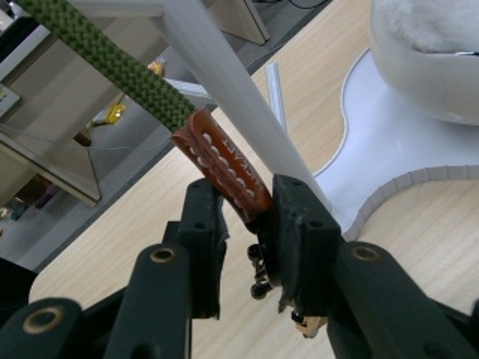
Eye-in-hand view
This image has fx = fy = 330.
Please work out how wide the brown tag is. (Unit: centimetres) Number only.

1.2

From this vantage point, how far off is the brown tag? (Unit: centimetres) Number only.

9.1

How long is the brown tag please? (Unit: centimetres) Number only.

3.4

